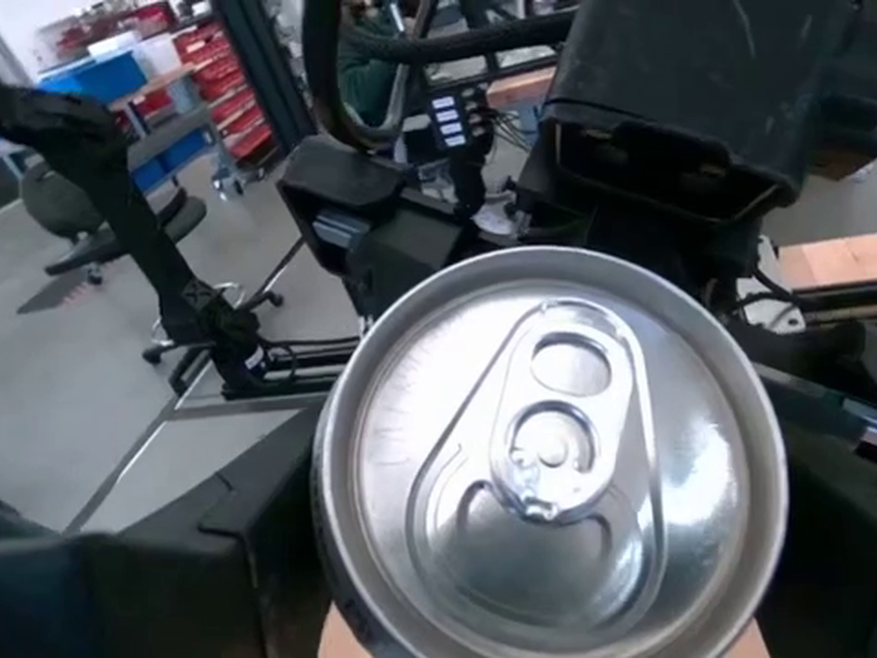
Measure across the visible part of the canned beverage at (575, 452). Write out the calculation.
Physical size: about 6.0 cm
Edges: (316, 452), (782, 452)
Apparent size = 782 - 316 = 466 px
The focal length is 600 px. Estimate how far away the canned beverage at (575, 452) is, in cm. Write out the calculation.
Depth = focal length * physical size / apparent size = 600 * 6.0 / 466 = 7.7 cm
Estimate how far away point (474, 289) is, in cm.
8.7
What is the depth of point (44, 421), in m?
2.593
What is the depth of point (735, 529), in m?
0.074
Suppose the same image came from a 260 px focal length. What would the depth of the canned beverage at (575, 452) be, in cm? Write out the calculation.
Depth = focal length * physical size / apparent size = 260 * 6.0 / 466 = 3.3 cm
